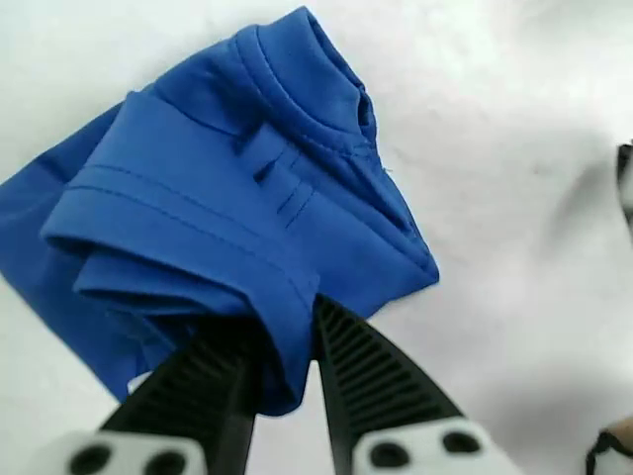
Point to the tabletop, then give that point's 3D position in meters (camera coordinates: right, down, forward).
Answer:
[514, 148], at (0.084, -0.037, 0.189)

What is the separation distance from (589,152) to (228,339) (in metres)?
0.170

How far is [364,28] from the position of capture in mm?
176

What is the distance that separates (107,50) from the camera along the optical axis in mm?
179

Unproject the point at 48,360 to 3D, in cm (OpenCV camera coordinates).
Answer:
(-13.1, 6.0, 22.0)

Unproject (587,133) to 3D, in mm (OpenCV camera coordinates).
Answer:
(113, -44, 187)

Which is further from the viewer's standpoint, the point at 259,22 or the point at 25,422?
the point at 25,422

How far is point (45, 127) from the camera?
188 millimetres

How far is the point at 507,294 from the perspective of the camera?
0.680 ft

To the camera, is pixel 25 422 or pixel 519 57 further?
pixel 25 422

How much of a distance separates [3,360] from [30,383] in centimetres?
1.7

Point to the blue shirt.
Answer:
(228, 198)

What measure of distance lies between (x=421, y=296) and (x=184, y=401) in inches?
5.57

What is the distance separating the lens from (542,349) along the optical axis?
21.5 cm

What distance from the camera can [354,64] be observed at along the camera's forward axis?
0.180 metres

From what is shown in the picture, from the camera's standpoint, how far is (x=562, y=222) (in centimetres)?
19.7

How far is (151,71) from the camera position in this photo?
18.1cm

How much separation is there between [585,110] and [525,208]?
1.78 inches
